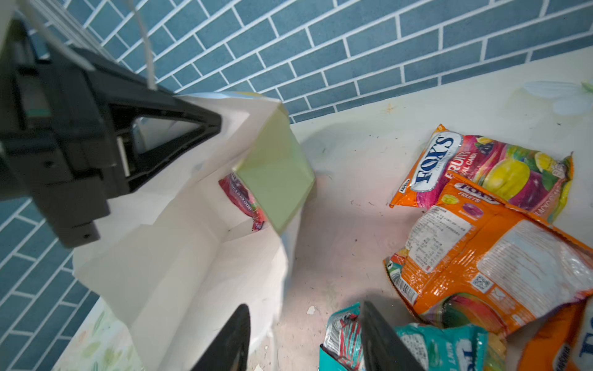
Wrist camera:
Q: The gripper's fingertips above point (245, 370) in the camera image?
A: yes
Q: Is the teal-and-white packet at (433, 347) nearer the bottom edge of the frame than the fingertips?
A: yes
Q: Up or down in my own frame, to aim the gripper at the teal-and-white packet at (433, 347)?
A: down
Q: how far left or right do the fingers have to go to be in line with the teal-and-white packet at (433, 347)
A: right 10.3 centimetres
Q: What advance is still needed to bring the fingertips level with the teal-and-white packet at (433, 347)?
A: about 3.1 centimetres
